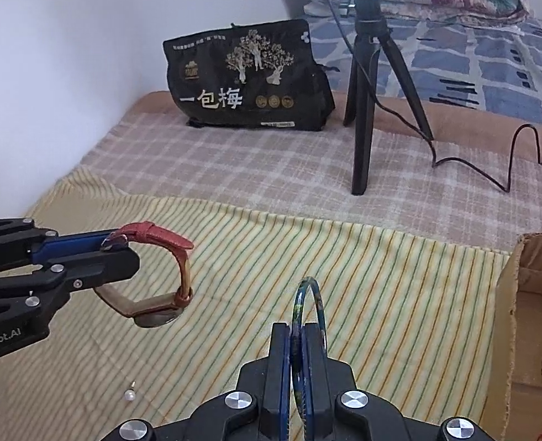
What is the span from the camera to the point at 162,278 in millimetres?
311

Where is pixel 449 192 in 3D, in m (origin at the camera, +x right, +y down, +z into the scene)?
(0.177, -0.031, 0.306)

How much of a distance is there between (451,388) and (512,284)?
0.081m

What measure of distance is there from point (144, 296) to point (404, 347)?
23.1 cm

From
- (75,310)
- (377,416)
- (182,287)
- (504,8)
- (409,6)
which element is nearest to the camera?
(377,416)

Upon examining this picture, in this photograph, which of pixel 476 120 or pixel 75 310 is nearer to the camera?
pixel 75 310

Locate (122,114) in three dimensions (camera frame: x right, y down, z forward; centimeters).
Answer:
(-29.4, -21.2, 60.9)

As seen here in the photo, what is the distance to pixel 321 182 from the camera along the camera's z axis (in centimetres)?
35.9

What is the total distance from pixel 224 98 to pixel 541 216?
0.416 meters

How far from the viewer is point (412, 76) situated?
539mm

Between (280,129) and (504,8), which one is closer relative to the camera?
(280,129)

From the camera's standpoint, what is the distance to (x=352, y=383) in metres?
0.085

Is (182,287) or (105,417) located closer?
(182,287)

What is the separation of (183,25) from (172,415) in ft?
2.463

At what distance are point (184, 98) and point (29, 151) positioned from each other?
282 millimetres

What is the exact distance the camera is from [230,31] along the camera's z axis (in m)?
0.390

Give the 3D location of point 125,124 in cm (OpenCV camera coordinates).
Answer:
(-27.7, -18.4, 58.6)

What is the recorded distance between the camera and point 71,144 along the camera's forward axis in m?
0.527

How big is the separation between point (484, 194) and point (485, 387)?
19.7 cm

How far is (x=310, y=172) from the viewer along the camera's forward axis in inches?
14.72

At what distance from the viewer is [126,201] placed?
40.3cm

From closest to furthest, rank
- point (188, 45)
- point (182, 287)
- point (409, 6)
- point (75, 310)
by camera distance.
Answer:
point (182, 287), point (75, 310), point (188, 45), point (409, 6)

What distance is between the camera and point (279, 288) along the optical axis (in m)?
0.275
